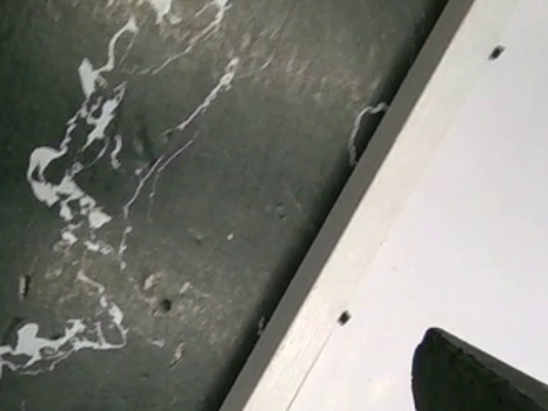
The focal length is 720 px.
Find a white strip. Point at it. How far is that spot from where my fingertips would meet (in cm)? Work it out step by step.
Where the fingertips would meet: at (196, 339), depth ≈ 14.9 cm
White strip: at (478, 5), depth ≈ 22.9 cm
Ahead = object depth − fingertip depth = 22.9 − 14.9 = 8.0 cm
Right of the fingertips ≈ 8.9 cm
Down from the fingertips ≈ -9.7 cm
Total distance = √(ahead² + right² + down²) = √(8.0² + 8.9² + (-9.7)²) = 15.4 cm
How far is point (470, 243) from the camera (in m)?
0.259
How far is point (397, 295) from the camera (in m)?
0.256
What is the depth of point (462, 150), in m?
0.244
